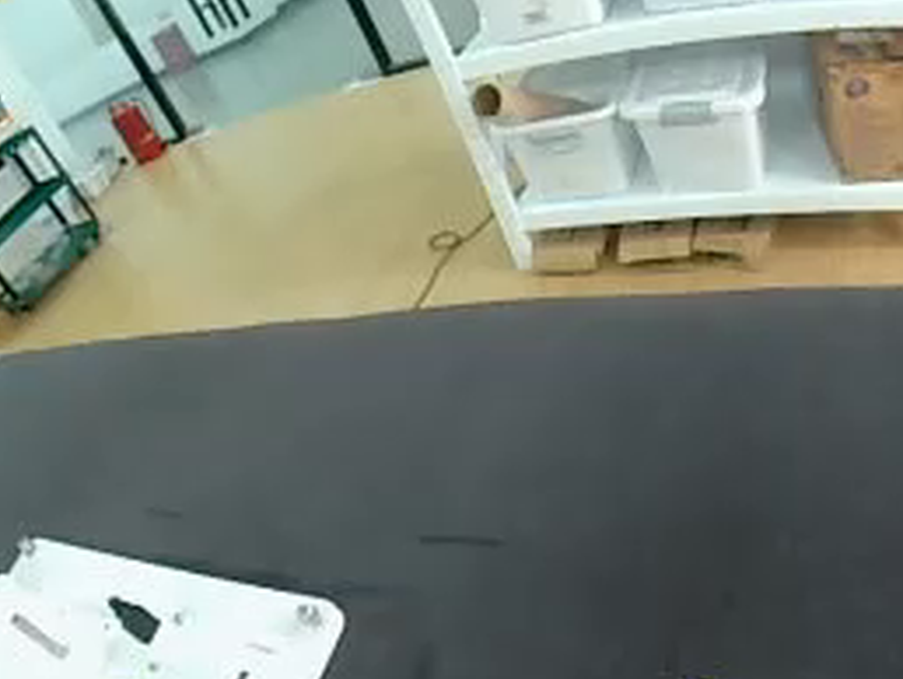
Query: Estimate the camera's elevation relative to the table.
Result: 27.7 cm
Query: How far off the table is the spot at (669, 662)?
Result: 0.0 cm
